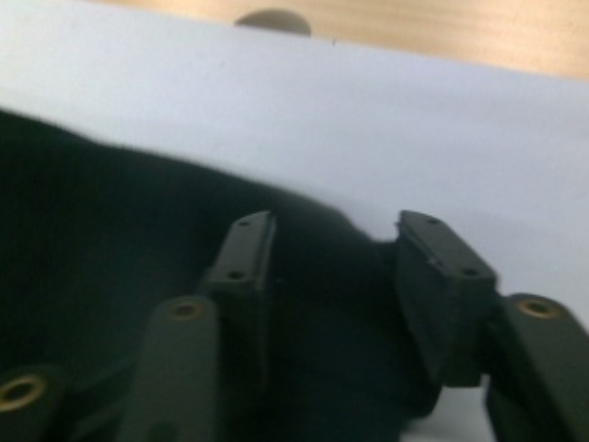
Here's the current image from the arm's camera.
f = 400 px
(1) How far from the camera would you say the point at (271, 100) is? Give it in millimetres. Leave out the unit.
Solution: 174
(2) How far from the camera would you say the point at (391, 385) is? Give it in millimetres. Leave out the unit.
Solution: 91
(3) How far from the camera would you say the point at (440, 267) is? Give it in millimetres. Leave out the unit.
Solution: 75
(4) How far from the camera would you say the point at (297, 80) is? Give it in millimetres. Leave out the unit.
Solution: 178
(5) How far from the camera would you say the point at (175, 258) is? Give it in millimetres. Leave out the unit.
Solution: 130
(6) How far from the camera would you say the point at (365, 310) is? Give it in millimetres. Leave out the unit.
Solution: 102
